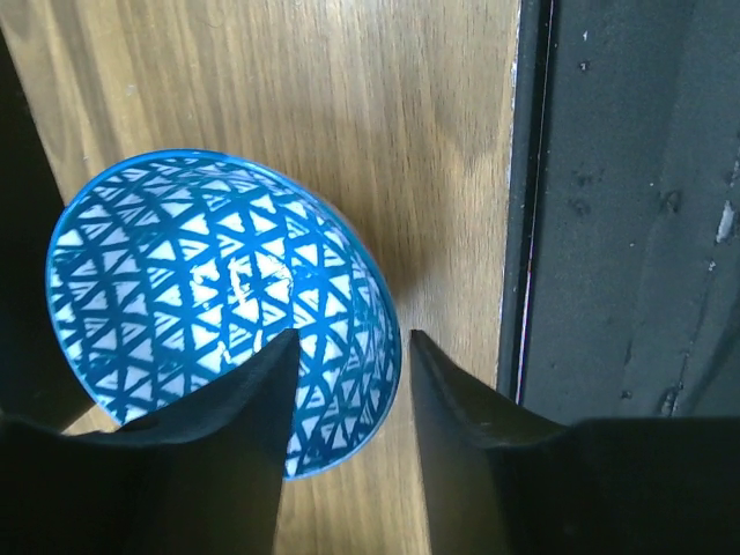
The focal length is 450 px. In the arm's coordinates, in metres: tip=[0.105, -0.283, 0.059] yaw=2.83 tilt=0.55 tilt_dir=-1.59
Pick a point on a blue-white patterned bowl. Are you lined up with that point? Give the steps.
Blue-white patterned bowl: at (189, 254)
Where the gripper would land: (364, 316)
Gap right in the picture ≈ -0.071 m
Gap up in the picture ≈ 0.018 m
Picture right, in the arm's axes = (cos(yaw), sin(yaw)) = (cos(2.83), sin(2.83)) = (-0.952, 0.307)
Picture up, in the arm's axes = (-sin(yaw), cos(yaw)) = (-0.307, -0.952)
Move = gap right × picture right + gap up × picture up = -0.071 × (-0.952, 0.307) + 0.018 × (-0.307, -0.952) = (0.062, -0.039) m
Goal = tip + move = (0.105, -0.283) + (0.062, -0.039) = (0.167, -0.322) m
Distance to move = √(0.062² + (-0.039)²) = 0.073 m
Lined up (within 0.02 m)? 0.073 ≥ 0.02, so no
